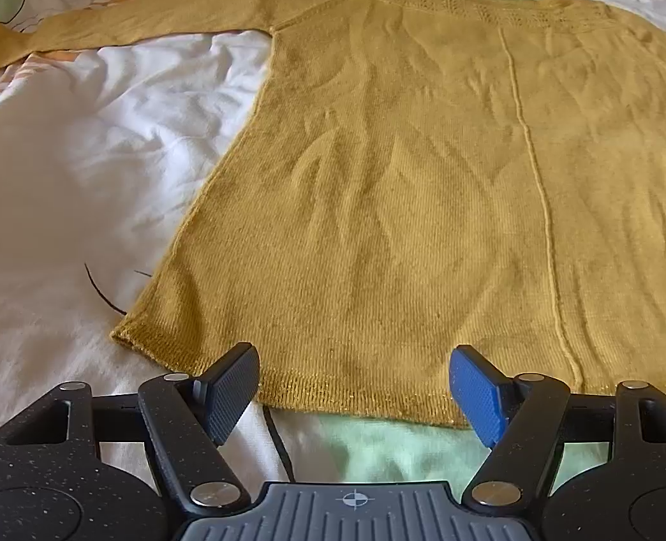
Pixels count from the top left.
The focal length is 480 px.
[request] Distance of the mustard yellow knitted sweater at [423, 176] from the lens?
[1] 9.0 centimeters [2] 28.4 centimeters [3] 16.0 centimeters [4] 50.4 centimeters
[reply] 2
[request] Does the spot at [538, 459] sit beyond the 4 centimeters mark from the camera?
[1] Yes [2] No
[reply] 1
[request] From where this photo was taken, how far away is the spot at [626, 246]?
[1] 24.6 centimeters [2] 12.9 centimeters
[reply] 1
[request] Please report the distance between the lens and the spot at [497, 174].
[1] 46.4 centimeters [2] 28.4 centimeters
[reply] 2
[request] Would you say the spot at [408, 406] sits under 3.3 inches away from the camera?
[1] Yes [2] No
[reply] 2
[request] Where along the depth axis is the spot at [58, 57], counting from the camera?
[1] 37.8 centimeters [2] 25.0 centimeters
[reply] 1
